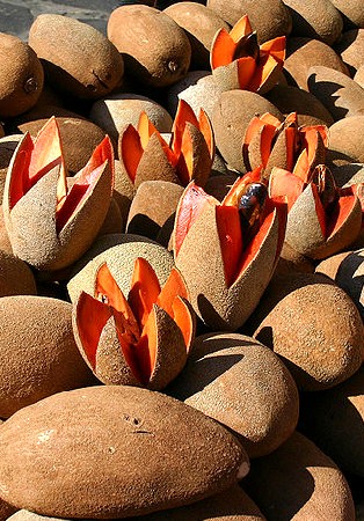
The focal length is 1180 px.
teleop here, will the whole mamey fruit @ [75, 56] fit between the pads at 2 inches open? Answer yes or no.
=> no
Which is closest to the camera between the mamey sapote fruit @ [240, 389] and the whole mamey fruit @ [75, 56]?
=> the mamey sapote fruit
